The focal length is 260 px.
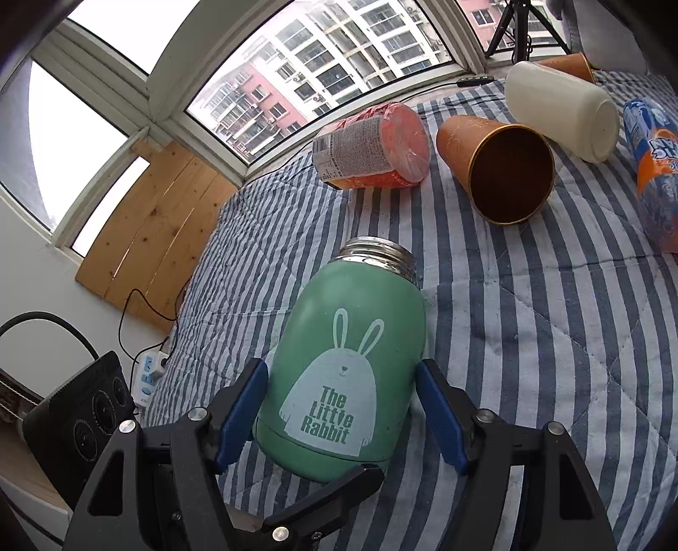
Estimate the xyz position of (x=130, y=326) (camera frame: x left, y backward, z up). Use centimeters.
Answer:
(45.8, -43.4, -6.9)

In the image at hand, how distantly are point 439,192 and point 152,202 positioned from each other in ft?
2.06

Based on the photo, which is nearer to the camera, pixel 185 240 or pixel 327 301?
pixel 327 301

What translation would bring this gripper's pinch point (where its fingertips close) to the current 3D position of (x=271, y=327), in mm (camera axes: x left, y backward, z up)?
(70, -126, 3)

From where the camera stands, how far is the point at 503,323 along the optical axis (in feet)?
0.43

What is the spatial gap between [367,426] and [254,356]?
18.3 centimetres

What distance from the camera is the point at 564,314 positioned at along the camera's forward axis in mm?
106

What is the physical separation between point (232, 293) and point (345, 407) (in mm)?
295

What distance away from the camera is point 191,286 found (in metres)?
0.49

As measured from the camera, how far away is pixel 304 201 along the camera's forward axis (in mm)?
353

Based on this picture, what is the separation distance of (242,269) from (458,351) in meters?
0.31

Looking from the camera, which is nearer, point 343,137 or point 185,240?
point 343,137

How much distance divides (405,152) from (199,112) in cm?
67.3

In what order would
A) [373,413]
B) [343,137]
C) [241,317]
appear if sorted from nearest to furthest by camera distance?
1. [373,413]
2. [343,137]
3. [241,317]

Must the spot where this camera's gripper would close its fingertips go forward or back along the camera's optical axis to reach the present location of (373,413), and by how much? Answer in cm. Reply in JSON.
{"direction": "back", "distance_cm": 3.0}

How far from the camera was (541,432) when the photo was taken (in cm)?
6.1

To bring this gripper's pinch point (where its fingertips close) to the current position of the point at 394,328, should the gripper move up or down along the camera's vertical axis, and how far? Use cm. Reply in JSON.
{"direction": "up", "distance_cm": 2.2}

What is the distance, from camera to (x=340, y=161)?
8.75 inches

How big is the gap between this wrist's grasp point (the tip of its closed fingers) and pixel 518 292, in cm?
11.3

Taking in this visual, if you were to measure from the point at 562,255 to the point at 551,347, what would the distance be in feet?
0.20

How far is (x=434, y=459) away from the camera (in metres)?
0.12

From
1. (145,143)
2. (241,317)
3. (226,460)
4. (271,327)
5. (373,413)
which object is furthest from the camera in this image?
(145,143)

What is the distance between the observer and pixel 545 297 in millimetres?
118

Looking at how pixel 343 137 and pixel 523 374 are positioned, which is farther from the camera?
pixel 343 137

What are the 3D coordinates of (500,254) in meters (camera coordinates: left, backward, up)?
(-0.107, -0.149, 0.026)

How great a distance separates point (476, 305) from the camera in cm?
14.6

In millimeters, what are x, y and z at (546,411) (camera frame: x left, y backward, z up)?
(-104, -91, -59)
